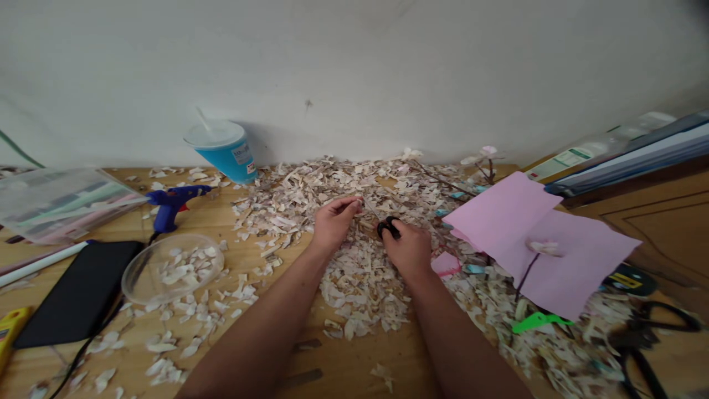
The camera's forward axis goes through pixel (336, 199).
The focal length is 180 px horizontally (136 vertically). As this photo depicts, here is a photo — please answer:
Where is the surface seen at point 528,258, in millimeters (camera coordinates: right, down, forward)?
(361, 148, 330)

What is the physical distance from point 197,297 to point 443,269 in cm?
41.5

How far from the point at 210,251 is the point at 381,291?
305mm

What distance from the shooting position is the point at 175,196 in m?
0.302

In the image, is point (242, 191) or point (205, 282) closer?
point (205, 282)

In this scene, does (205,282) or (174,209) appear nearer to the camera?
(205,282)

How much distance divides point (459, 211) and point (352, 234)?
20.8 centimetres

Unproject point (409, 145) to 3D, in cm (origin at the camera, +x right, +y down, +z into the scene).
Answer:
(19.4, -19.1, 46.8)

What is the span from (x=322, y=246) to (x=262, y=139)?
1.055 ft

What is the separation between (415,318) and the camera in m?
0.271

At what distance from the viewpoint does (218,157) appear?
1.027 ft

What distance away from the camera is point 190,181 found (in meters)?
0.403

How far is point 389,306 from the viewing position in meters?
0.278

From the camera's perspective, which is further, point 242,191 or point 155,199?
point 242,191

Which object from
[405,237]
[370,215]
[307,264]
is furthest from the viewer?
[370,215]

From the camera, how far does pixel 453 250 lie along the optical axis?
1.132 ft

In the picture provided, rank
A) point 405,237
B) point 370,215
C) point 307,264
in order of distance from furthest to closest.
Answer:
point 370,215, point 405,237, point 307,264

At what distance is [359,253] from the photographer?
328 mm

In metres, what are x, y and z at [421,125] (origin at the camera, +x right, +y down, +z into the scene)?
(0.222, -0.255, 0.459)

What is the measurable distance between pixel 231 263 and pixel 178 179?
0.956 ft

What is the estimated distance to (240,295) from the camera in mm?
276

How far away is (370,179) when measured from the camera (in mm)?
428

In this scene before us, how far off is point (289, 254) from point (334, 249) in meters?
0.094
